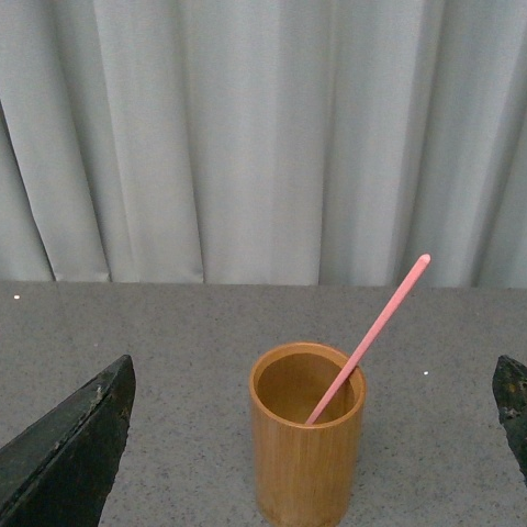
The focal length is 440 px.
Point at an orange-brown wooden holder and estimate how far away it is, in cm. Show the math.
Location: (304, 461)
Edge pixels: (253, 434), (359, 434)
Size in the image = 359 - 253 = 106 px
Physical size ≈ 7.4 cm
Depth = focal length × physical size / size in the image = 440 × 7.4 / 106 = 30.7 cm
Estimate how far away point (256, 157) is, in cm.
55.7
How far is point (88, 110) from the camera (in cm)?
54.8
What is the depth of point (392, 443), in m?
0.413
